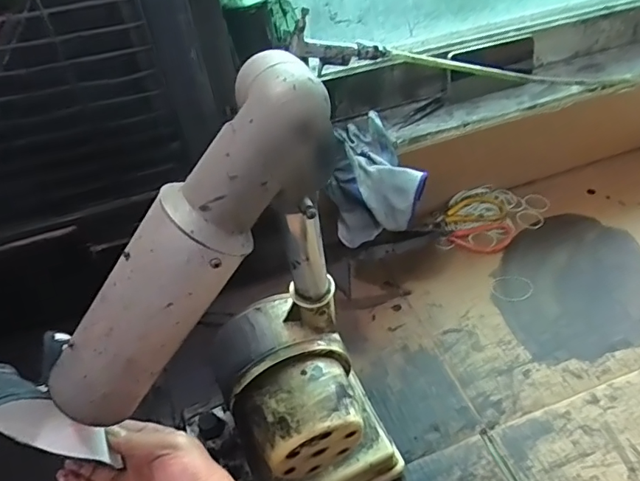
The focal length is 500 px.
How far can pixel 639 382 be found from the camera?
0.613 metres

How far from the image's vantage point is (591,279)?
2.399ft

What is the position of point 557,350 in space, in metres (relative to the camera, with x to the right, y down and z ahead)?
(0.309, 0.142, 0.647)

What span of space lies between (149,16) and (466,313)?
0.542 m

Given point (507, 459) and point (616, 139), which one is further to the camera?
point (616, 139)

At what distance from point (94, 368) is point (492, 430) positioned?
46.1 centimetres

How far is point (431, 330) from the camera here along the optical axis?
27.07 inches

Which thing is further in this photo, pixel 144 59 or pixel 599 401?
pixel 599 401

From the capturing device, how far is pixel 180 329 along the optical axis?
0.318m

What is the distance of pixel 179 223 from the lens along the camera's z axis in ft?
0.925

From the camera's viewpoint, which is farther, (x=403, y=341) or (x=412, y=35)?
(x=412, y=35)

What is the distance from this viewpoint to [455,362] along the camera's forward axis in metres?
0.654

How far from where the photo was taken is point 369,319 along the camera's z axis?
0.704m

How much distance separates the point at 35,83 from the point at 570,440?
2.308 ft

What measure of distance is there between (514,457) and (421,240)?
0.974ft

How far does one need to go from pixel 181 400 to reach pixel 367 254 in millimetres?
313

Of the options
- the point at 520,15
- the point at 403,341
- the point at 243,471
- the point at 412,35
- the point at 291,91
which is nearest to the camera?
the point at 291,91

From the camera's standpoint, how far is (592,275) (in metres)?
0.737

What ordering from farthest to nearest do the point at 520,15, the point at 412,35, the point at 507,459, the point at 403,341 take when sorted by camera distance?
the point at 520,15, the point at 412,35, the point at 403,341, the point at 507,459

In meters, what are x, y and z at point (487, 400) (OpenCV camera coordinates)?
(0.207, 0.197, 0.614)

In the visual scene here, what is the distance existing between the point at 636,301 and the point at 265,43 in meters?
0.607

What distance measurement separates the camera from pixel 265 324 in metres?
0.464

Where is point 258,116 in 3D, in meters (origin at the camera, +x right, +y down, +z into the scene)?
(-0.033, -0.066, 0.268)
